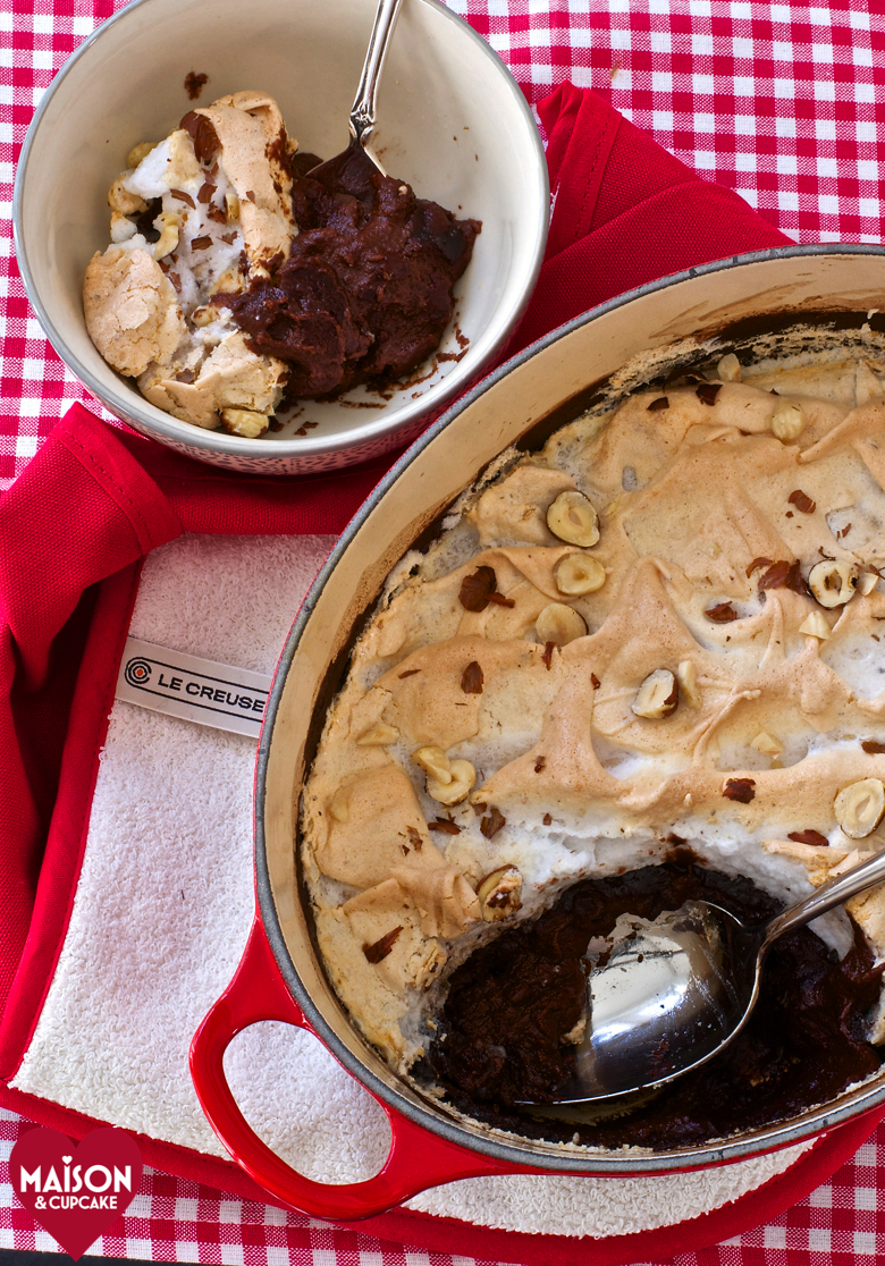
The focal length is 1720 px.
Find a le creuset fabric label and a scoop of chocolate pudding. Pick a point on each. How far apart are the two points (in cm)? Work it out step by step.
Le creuset fabric label: pixel (193, 688), depth ≈ 58.2 cm
Scoop of chocolate pudding: pixel (357, 283), depth ≈ 54.4 cm
Difference across the image ≈ 14.2 cm
Depth difference = 58.2 − 54.4 = 3.8 cm
Straight-line distance = √(difference across the image² + depth difference²) = √(14.2² + 3.8²) = 14.7 cm
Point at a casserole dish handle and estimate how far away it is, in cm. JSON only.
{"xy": [269, 1167], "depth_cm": 49.2}
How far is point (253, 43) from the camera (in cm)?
56.2
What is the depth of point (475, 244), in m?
0.57
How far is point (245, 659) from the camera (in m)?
0.58
